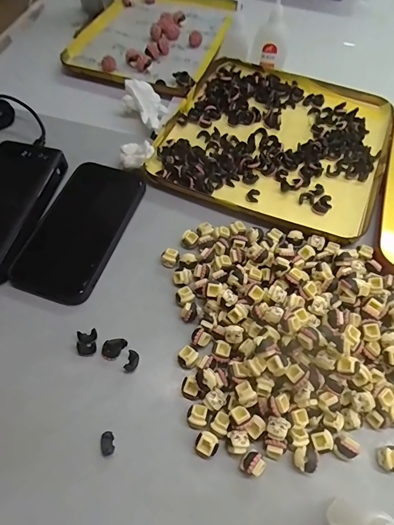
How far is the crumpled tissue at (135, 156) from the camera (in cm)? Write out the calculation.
Opposite edges: (120, 152), (154, 152)
Physical span ≈ 3.6 cm
Span in pixels = 154 − 120 = 34 px
Focal length ≈ 360 px
Depth = focal length × physical span / span in pixels = 360 × 3.6 / 34 = 38.1 cm
